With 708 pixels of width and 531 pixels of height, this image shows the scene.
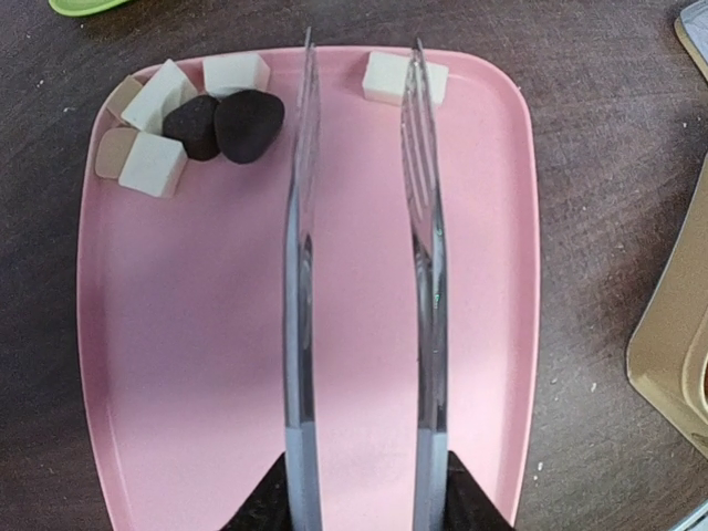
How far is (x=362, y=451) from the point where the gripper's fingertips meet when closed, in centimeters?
7.4

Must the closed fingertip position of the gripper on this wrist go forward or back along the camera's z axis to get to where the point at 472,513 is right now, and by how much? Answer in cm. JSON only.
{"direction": "back", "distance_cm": 3.1}

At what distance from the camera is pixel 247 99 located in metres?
0.144

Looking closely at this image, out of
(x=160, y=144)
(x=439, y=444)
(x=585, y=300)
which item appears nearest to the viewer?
(x=439, y=444)

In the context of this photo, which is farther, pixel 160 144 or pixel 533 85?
pixel 533 85

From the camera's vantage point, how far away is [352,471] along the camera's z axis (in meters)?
0.161

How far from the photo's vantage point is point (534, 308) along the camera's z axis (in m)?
0.151

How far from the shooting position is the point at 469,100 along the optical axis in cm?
16.3

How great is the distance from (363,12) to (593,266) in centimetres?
18.1

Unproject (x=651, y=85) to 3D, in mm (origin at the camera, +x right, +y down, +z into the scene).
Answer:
(184, -122, 168)

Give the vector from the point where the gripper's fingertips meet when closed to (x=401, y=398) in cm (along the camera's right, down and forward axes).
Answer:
(1.6, 0.3, 6.9)

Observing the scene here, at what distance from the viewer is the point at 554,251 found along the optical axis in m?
0.166

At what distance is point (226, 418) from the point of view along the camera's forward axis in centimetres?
16.1

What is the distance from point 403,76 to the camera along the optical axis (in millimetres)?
149

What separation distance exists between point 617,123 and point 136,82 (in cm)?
26.1

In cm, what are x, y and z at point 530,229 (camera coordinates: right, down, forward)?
(7.4, -2.1, 15.3)

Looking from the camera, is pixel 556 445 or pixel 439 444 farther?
pixel 556 445

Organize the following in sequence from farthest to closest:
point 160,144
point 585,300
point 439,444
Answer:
1. point 585,300
2. point 160,144
3. point 439,444

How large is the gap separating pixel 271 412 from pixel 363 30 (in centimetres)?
19.7

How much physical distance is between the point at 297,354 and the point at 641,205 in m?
0.199

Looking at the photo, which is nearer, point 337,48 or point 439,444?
point 439,444

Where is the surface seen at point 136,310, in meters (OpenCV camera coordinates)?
(-0.113, 0.017, 0.161)

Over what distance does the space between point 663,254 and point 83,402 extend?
0.341 m

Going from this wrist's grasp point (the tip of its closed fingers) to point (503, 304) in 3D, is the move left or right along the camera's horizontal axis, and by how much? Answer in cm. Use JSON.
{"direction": "right", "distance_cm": 6.3}

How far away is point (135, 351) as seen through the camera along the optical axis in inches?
6.32

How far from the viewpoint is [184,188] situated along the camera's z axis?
162 mm

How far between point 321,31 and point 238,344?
6.44 inches
